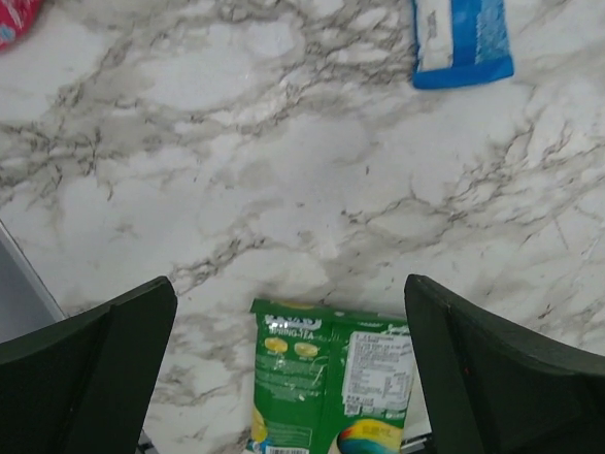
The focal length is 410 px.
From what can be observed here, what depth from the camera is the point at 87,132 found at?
29.5 centimetres

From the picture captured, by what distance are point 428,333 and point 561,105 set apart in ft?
0.795

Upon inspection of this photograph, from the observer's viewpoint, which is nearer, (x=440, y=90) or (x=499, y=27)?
(x=499, y=27)

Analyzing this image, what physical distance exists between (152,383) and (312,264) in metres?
0.200

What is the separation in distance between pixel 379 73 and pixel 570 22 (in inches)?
5.07

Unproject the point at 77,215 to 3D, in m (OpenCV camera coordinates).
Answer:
(-0.173, -0.009, 0.312)

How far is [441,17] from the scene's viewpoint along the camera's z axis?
25.3 cm

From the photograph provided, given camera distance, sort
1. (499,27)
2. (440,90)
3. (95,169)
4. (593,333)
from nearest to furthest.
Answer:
1. (499,27)
2. (440,90)
3. (95,169)
4. (593,333)

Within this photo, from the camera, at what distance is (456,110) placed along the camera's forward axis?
0.282 metres

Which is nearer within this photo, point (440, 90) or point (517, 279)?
point (440, 90)

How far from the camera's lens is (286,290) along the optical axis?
32.4 centimetres

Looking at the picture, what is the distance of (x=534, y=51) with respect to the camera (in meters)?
0.270

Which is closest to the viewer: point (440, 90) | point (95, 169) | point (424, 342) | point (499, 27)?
point (424, 342)

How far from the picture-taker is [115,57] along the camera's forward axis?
28.1cm

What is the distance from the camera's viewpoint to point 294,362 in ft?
1.031

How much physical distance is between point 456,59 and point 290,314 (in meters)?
0.209

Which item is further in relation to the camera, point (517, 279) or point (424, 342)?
point (517, 279)

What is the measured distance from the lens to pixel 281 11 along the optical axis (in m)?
0.269

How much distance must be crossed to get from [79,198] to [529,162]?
1.102ft

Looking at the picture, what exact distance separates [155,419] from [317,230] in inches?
9.09

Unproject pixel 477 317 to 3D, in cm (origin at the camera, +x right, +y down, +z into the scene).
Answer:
(4.4, 2.2, 9.9)

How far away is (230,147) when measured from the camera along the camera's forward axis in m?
0.295

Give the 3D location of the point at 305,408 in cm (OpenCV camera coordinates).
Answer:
(0.2, 14.5, 32.1)
